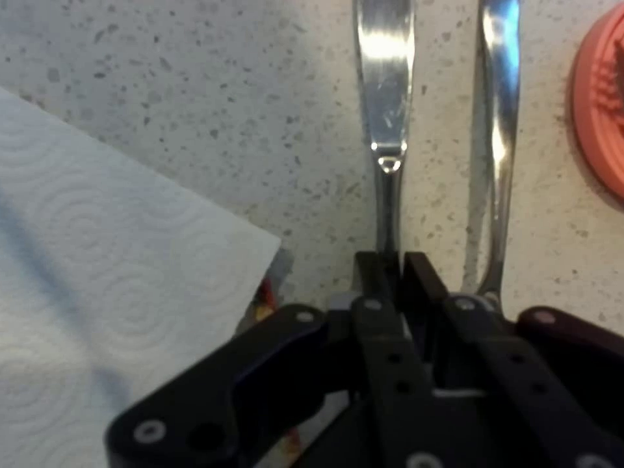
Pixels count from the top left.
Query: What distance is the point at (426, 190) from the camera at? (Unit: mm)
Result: About 181 mm
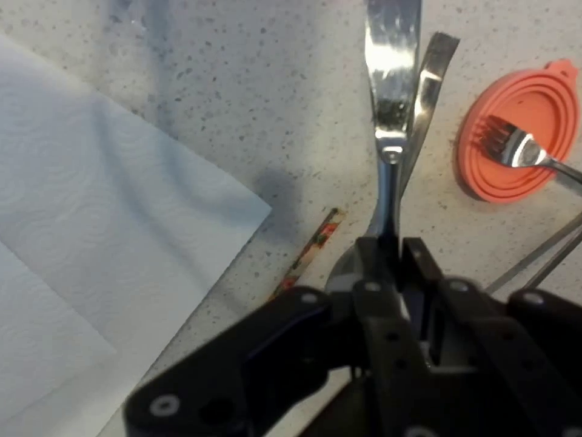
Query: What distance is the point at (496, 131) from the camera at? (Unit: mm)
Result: About 284 mm
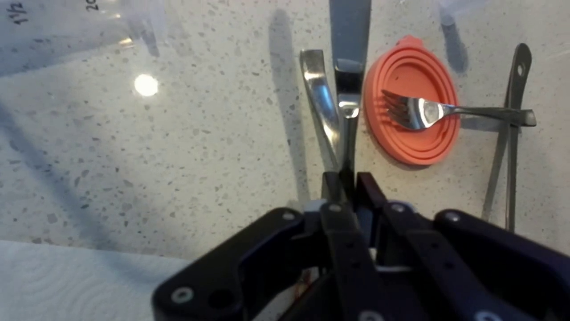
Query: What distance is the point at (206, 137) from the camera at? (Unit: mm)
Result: About 180 mm
